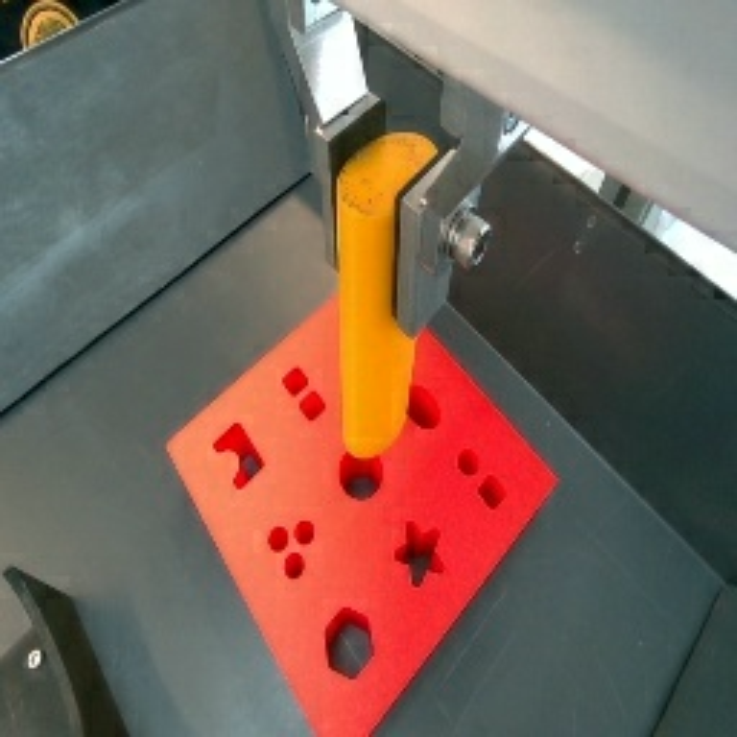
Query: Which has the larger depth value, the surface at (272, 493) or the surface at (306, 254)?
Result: Out of the surface at (272, 493) and the surface at (306, 254), the one further from the camera is the surface at (306, 254).
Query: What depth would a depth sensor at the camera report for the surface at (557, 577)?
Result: The photo places the surface at (557, 577) at a depth of 376 mm.
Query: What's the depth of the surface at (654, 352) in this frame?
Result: The distance from the camera to the surface at (654, 352) is 355 mm.
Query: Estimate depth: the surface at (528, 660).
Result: The surface at (528, 660) is at a depth of 351 mm.
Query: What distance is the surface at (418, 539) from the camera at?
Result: The camera sees the surface at (418, 539) at a depth of 349 mm.
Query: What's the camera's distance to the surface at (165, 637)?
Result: In camera coordinates, the surface at (165, 637) has a depth of 360 mm.
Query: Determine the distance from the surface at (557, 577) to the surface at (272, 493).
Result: The surface at (272, 493) lies at a distance from the surface at (557, 577) of about 244 mm.
